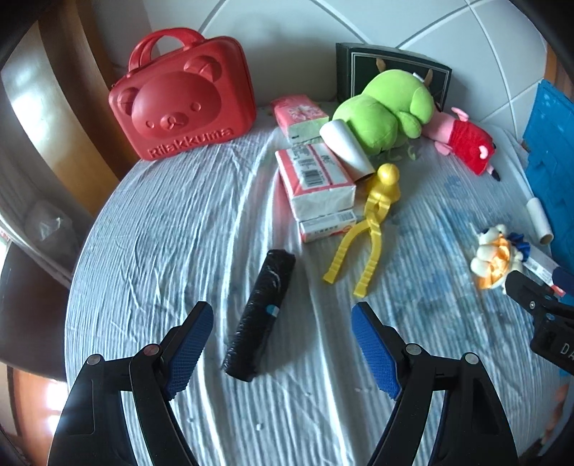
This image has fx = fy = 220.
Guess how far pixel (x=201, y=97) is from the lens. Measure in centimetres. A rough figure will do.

32 cm.

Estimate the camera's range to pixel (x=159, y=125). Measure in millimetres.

340 mm.

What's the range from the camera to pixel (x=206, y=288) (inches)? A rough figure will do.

11 in.

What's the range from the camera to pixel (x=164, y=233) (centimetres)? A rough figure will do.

33 cm.

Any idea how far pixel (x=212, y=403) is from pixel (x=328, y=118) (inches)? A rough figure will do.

19 in.

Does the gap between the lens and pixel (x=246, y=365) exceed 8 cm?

Yes.

